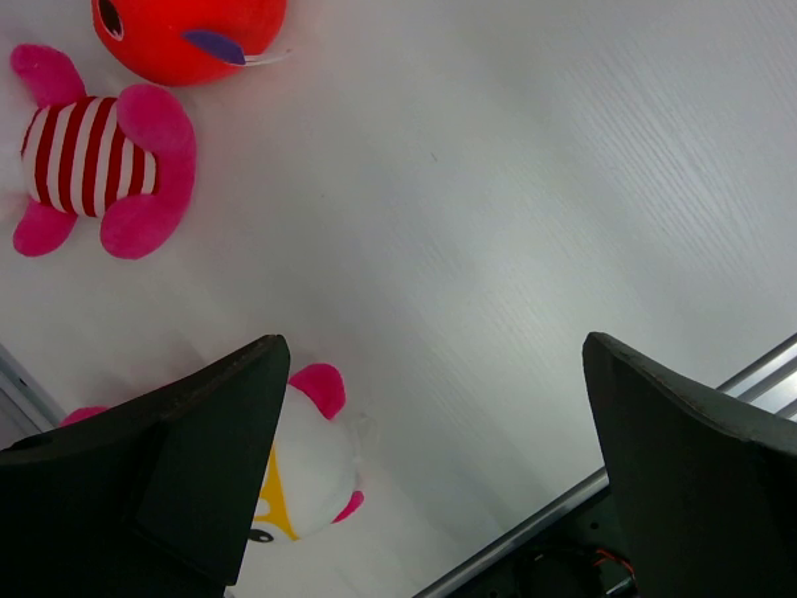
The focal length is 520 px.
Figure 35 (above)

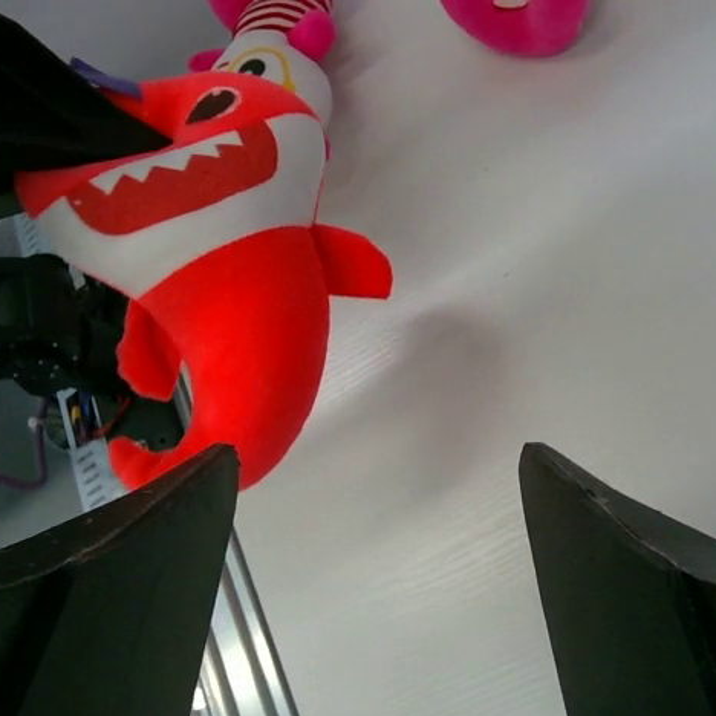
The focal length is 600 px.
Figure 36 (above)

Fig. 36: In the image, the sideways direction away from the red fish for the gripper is right.
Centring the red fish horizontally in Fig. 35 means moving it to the right.
